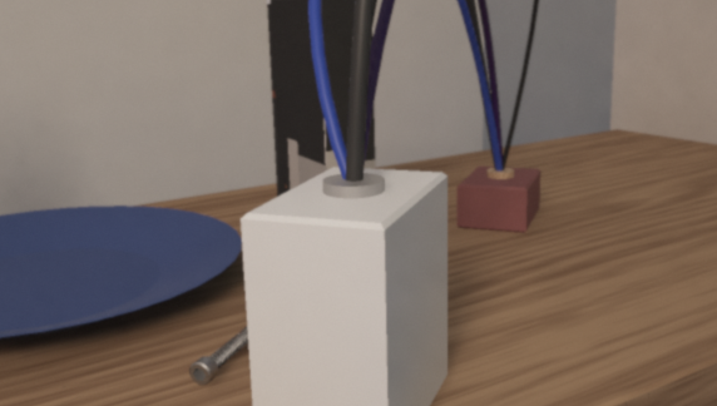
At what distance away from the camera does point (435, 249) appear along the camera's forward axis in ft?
1.169

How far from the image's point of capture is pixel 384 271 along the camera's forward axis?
289mm

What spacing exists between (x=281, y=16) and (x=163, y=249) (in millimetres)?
191

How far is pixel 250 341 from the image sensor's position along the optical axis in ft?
1.043

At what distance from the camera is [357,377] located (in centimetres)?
30.4

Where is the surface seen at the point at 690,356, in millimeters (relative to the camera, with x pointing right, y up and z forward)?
(171, -79, 410)

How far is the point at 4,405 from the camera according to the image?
380mm

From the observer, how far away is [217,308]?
49.1 centimetres

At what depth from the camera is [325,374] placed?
309mm

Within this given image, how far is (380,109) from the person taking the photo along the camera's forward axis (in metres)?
1.237

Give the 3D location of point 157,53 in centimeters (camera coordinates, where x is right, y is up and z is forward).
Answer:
(-26.3, 19.6, 103.3)

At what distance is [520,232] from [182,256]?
0.861 feet

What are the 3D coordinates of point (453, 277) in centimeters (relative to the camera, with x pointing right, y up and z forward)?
(6.4, -5.0, 53.4)

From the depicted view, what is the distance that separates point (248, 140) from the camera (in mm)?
1128
